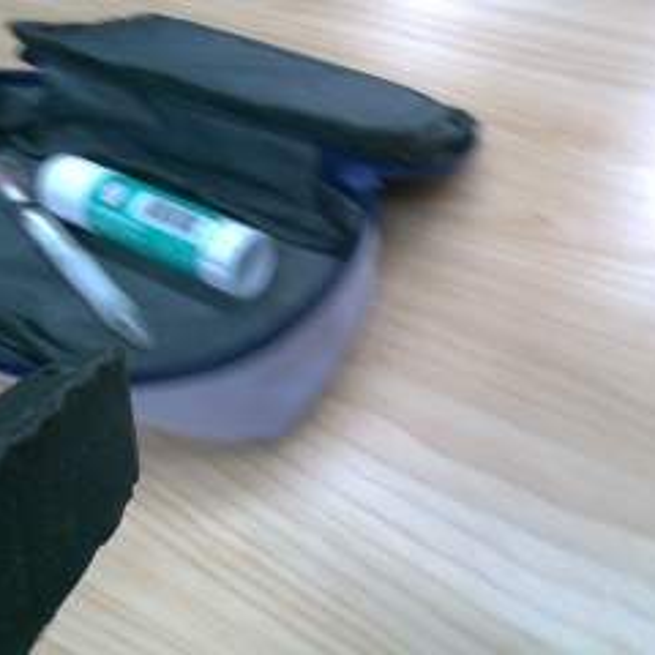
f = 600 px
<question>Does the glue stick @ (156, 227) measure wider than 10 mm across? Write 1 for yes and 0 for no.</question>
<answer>1</answer>
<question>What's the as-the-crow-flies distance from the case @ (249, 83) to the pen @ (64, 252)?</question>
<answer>About 99 mm</answer>
